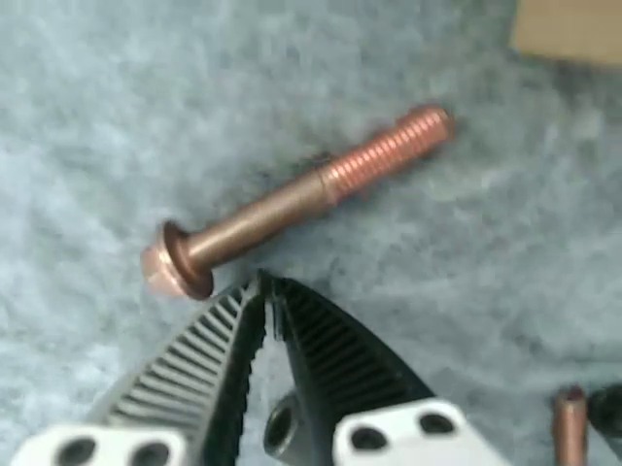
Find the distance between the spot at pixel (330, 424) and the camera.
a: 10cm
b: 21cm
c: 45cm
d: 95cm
a
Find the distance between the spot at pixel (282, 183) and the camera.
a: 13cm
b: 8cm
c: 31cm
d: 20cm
a
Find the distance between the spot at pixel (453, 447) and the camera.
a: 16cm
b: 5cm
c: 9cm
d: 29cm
c
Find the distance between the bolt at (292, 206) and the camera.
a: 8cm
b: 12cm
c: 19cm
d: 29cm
b
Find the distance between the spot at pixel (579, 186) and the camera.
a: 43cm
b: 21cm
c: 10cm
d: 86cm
c
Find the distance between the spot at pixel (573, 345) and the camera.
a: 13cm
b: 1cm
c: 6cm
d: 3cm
a
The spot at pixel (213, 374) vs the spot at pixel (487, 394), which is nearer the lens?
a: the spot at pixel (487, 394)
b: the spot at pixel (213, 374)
b
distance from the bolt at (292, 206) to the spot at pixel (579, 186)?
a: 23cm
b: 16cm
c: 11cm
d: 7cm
d
